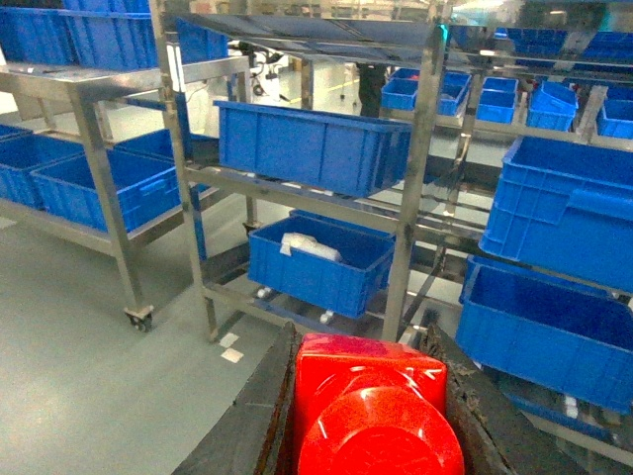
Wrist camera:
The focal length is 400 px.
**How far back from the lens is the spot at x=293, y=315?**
121.1 centimetres

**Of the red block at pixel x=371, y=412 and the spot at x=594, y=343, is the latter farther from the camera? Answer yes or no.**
Yes

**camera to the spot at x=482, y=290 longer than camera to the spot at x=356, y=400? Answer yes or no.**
Yes

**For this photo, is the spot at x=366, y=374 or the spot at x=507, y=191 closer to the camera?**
The spot at x=366, y=374

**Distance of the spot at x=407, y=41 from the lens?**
84.6 centimetres

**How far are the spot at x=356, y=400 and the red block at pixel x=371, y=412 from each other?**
0.4 centimetres

